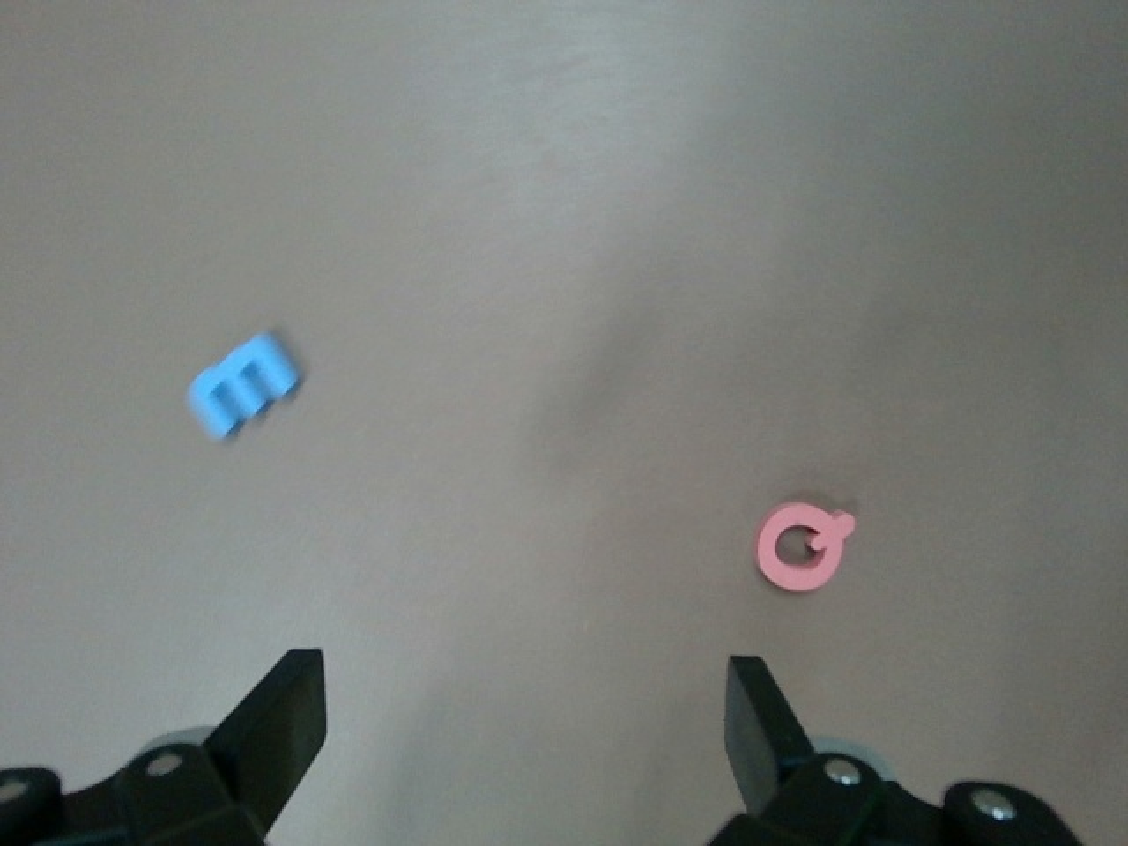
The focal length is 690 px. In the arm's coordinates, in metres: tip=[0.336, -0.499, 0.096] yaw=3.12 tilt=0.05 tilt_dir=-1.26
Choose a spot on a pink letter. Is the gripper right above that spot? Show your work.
Pink letter: pixel (804, 543)
Spot straight below the gripper: (547, 580)
Offset right in the picture ~ 0.099 m
Offset up in the picture ~ 0.013 m
Picture right, in the arm's axes = (cos(yaw), sin(yaw)) = (cos(3.12), sin(3.12)) = (-1.000, 0.022)
Picture up, in the arm's axes = (-sin(yaw), cos(yaw)) = (-0.022, -1.000)
Move = offset right * picture right + offset up * picture up = 0.099 * (-1.000, 0.022) + 0.013 * (-0.022, -1.000) = (-0.099, -0.011) m
Target = tip + move = (0.336, -0.499) + (-0.099, -0.011) = (0.237, -0.510) m
Distance to move = sqrt((-0.099)**2 + (-0.011)**2) = 0.100 m
Lined up (within 0.02 m)? 0.100 >= 0.02, so no
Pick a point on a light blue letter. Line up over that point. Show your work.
Light blue letter: pixel (244, 385)
Spot straight below the gripper: (547, 580)
Offset right in the picture ~ -0.113 m
Offset up in the picture ~ 0.078 m
Picture right, in the arm's axes = (cos(yaw), sin(yaw)) = (cos(3.12), sin(3.12)) = (-1.000, 0.022)
Picture up, in the arm's axes = (-sin(yaw), cos(yaw)) = (-0.022, -1.000)
Move = offset right * picture right + offset up * picture up = -0.113 * (-1.000, 0.022) + 0.078 * (-0.022, -1.000) = (0.111, -0.080) m
Target = tip + move = (0.336, -0.499) + (0.111, -0.080) = (0.447, -0.579) m
Distance to move = sqrt(0.111**2 + (-0.080)**2) = 0.137 m
Lined up before moving (within 0.02 m)? 0.137 >= 0.02, so no
